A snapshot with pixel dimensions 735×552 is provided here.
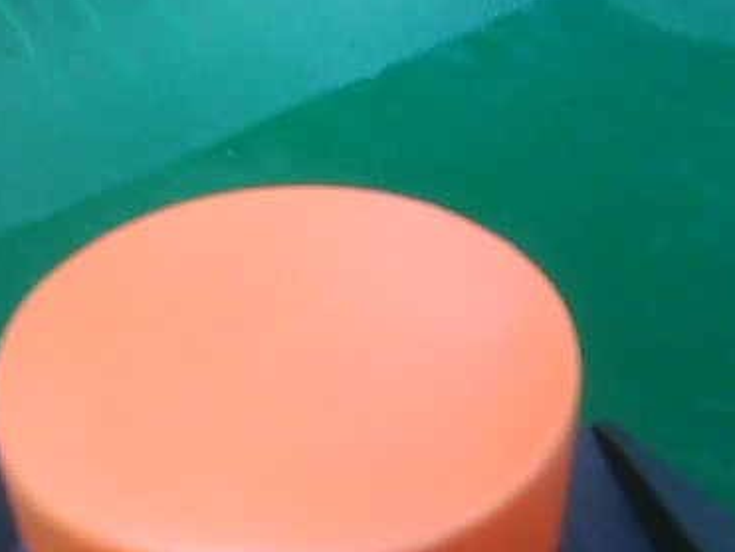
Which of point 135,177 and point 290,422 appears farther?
point 135,177

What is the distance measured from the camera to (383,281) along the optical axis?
0.280 ft

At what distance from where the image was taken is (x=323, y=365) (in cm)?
7.7

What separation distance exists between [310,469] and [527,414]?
0.02m

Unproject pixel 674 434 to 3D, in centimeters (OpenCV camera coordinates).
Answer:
(7.5, 3.9, 25.1)

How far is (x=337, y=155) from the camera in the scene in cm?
31.9

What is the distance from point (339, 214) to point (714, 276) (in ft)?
0.71

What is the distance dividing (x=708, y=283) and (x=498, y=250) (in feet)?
0.69

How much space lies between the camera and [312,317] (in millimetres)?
82

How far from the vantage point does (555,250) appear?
0.29 metres

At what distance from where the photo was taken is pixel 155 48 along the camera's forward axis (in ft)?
1.22

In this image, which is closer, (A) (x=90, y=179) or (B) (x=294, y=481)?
(B) (x=294, y=481)

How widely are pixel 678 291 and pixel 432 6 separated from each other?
0.16m

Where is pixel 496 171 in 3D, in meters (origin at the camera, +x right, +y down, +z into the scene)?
(0.041, -0.033, 0.313)

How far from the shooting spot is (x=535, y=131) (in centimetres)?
32.7

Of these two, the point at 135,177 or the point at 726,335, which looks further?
the point at 135,177

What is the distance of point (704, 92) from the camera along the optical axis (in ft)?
1.12

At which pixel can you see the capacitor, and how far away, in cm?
(284,428), 7.2 cm
